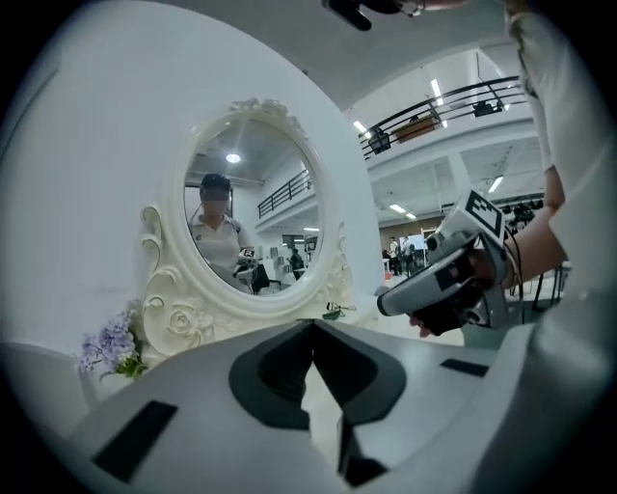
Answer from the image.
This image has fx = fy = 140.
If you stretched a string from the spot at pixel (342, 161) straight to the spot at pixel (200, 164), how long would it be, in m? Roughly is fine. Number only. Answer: 0.66
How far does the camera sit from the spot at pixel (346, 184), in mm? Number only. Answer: 681
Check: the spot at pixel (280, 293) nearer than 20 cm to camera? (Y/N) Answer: N
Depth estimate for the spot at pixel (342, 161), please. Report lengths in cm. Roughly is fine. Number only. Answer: 70
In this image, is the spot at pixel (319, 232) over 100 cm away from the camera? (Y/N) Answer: N
